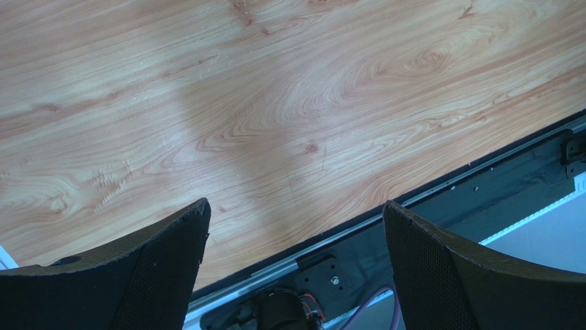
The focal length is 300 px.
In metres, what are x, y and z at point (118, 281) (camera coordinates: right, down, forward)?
(-0.044, 0.028, 0.072)

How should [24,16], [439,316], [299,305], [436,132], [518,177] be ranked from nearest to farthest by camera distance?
1. [439,316]
2. [24,16]
3. [299,305]
4. [436,132]
5. [518,177]

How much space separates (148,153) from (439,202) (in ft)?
1.31

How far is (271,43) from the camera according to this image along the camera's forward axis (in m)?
0.32

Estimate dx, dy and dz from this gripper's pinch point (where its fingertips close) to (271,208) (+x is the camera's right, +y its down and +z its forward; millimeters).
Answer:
(-32, 32, 226)

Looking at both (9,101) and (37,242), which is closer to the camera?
(9,101)

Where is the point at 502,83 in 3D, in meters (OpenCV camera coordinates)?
(0.292, -0.120, 0.418)

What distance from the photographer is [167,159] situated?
32.7 centimetres

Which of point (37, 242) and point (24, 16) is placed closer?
point (24, 16)

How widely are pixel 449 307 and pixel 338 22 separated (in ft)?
1.07

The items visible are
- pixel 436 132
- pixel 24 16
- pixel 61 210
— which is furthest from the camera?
pixel 436 132

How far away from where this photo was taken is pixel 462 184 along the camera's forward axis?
446mm

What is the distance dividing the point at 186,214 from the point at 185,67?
23.8cm

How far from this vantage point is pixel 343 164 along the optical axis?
1.265 feet

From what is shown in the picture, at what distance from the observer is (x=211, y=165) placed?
1.120ft

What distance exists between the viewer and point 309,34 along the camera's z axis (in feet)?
1.09

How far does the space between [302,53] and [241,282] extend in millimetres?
297

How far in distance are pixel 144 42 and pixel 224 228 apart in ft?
0.72

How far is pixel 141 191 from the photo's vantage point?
1.078ft

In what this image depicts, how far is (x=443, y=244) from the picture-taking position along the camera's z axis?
89 millimetres

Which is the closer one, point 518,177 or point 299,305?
point 299,305

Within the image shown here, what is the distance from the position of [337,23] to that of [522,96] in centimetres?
30.8

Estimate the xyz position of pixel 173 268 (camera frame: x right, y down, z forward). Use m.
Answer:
(-0.043, 0.035, 0.103)

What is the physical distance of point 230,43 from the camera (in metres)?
0.31

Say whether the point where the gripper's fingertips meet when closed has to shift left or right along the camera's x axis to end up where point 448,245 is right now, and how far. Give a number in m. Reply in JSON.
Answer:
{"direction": "right", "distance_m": 0.046}

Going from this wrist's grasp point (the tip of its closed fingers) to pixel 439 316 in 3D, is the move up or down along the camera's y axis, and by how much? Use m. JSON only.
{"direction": "down", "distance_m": 0.025}

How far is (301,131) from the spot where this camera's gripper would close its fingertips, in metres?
0.22
